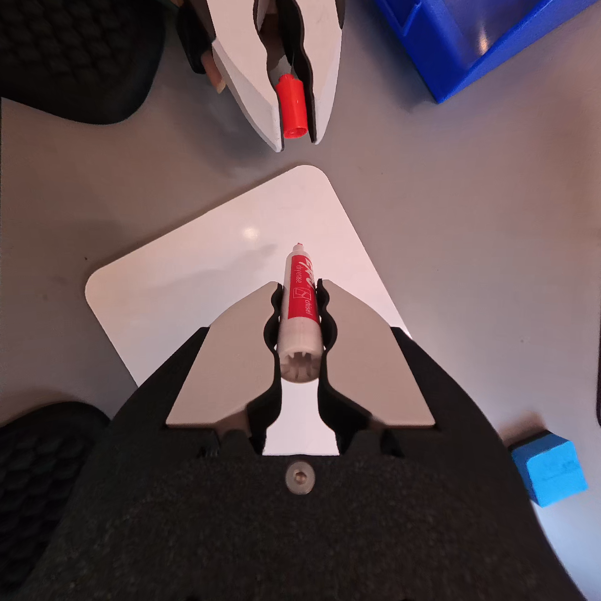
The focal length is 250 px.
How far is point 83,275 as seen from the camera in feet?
0.697

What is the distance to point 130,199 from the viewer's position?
0.215 metres

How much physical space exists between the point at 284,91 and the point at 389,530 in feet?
0.606

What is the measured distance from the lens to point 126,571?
39 mm

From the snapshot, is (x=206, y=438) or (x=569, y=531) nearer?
(x=206, y=438)

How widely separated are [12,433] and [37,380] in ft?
0.127

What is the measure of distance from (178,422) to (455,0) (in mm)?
399

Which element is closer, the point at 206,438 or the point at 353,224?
the point at 206,438

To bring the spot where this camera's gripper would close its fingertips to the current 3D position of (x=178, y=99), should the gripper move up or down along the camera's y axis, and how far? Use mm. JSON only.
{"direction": "up", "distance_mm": 166}

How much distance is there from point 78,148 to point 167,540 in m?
0.289

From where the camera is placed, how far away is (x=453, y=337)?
240 millimetres

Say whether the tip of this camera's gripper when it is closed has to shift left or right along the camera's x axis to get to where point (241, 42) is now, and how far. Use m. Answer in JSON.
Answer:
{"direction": "left", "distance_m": 0.030}

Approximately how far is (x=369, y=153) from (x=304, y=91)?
105 mm

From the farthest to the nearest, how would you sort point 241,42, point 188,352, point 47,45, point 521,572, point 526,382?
point 526,382 > point 47,45 > point 241,42 > point 188,352 > point 521,572

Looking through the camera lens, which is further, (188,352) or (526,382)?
(526,382)

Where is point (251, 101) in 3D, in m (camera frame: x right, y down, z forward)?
(-0.027, -0.109, 0.139)

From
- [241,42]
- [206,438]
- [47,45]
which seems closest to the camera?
[206,438]

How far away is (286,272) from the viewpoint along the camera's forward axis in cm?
14.3

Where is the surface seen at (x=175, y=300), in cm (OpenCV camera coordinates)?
(-10.8, 0.0, 21.7)

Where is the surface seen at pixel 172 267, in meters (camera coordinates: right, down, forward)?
(-0.111, -0.028, 0.217)

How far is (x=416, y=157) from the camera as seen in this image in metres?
0.236

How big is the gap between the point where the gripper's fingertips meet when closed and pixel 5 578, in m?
0.311

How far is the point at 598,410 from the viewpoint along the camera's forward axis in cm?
25.3

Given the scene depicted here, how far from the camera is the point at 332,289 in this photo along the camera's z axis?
11.8 centimetres

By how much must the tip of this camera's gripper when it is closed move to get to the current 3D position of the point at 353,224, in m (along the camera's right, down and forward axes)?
(0.049, -0.062, 0.087)

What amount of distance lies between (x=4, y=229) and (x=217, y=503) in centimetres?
29.4

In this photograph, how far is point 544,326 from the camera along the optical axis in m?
0.248
